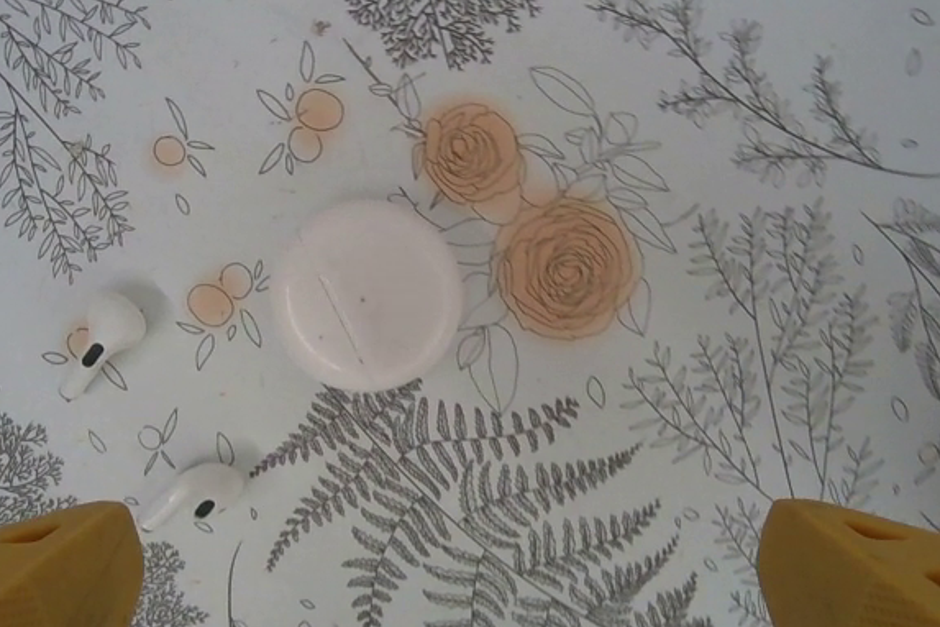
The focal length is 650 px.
Prompt: After giving the photo a quarter turn to the left, is the gripper above or below the white earbuds seen at (100, 340)?
Response: above

Prompt: In the camera image, does the white earbuds seen at (100, 340) fail to be on the gripper's left?
Response: no

